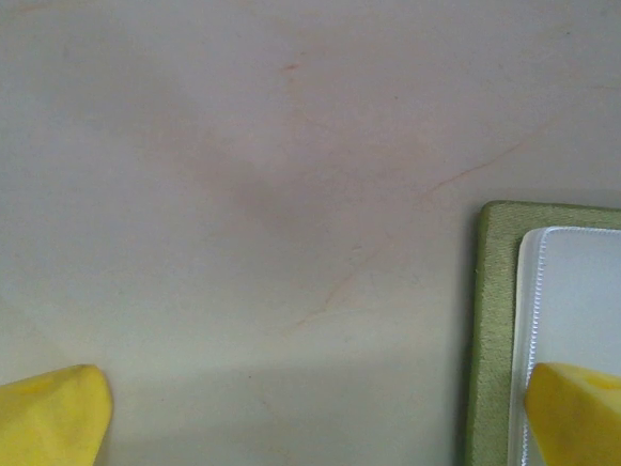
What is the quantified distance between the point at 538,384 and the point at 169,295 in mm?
83

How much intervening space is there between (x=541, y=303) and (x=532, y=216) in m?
0.022

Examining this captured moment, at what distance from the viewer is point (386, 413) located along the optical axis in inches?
3.98

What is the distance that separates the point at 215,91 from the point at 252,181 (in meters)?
0.022

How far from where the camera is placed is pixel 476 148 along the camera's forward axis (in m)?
0.103

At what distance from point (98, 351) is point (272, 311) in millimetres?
40

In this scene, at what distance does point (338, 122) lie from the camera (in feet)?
0.323

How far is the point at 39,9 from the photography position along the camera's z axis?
90mm

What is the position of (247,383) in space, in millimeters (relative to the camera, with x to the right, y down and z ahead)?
(-15, 35, 97)

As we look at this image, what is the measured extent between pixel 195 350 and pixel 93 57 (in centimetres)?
6.9

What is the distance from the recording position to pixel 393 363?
0.332 feet

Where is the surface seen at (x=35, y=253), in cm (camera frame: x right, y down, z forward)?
(-6.1, 0.5, 9.1)

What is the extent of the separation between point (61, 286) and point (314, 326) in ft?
0.189

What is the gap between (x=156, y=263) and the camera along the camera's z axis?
0.310 feet

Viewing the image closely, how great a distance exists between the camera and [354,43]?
9.9 centimetres

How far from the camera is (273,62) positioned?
0.097 m

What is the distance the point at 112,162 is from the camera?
9.3 cm

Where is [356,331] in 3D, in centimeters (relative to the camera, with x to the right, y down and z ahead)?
(1.1, 2.3, 10.0)
